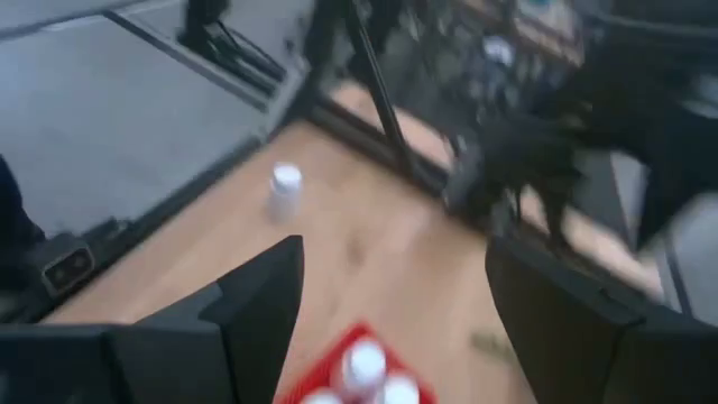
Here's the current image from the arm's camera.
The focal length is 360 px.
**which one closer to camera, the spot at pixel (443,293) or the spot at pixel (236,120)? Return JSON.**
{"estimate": "spot at pixel (443,293)"}

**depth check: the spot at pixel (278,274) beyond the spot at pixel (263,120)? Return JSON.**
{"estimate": false}

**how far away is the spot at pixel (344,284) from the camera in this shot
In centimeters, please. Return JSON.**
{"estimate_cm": 47.8}

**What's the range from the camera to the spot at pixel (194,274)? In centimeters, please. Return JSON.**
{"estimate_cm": 42.3}

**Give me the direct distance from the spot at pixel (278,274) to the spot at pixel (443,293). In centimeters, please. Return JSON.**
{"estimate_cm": 47.1}

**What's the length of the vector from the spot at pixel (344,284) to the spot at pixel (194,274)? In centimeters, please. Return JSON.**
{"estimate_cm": 18.3}

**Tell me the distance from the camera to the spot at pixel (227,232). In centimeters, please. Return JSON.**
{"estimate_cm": 47.2}

